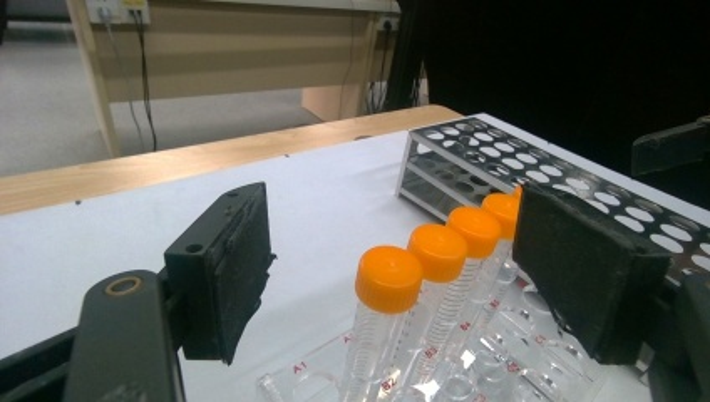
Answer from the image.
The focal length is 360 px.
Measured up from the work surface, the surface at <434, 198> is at 2.3 cm.
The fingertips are 13.9 cm off the work surface.
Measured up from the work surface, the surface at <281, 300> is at 0.0 cm.
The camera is 20.2 cm above the work surface.
